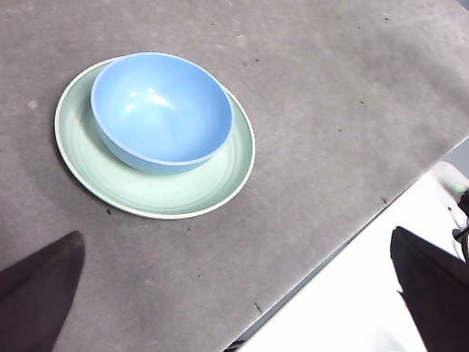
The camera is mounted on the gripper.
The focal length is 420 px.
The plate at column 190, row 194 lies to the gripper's left.
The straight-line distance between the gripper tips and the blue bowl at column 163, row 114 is 0.344 m.
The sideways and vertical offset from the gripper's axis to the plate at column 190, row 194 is 0.049 m left and 0.123 m down.
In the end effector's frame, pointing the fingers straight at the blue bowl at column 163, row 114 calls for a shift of 0.083 m left and 0.061 m down.
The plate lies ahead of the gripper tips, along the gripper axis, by 0.262 m.
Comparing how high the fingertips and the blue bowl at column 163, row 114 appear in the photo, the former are lower.
